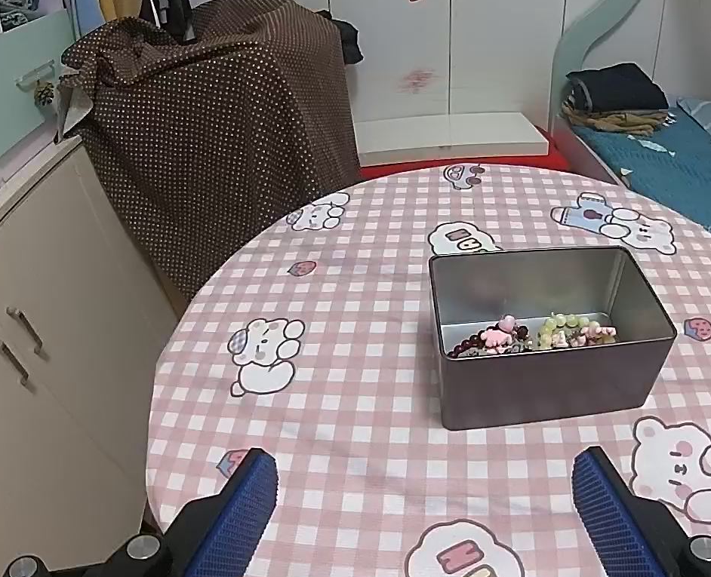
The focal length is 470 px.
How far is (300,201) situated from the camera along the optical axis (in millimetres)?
967

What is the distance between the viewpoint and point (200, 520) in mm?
84

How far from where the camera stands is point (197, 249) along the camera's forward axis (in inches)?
42.19

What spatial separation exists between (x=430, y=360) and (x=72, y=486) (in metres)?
0.753

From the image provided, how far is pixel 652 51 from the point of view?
4.358ft

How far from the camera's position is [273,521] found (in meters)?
0.249

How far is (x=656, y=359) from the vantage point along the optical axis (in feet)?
0.767

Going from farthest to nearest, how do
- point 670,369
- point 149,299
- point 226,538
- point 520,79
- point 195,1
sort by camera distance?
point 520,79 > point 195,1 > point 149,299 > point 670,369 > point 226,538

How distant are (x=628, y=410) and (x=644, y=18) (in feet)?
5.560

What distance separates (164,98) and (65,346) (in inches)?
20.14

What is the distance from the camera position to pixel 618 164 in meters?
1.131

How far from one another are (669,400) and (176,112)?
93.8 centimetres

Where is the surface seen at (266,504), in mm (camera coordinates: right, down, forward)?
(-24, 53, 107)

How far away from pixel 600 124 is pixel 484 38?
50.0cm

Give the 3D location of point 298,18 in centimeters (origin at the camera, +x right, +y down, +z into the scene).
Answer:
(-16.2, -65.9, 100.0)

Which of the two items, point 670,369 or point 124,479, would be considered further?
point 124,479

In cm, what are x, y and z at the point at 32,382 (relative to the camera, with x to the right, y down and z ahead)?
(-56.6, 14.0, 65.0)

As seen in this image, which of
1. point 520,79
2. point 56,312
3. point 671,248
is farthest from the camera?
point 520,79

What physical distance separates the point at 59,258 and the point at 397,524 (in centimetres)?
83.0

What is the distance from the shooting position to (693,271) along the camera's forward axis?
35.8 cm

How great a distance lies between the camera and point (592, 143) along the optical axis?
4.156 ft

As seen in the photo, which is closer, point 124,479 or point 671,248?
point 671,248

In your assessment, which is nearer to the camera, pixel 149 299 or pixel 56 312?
pixel 56 312
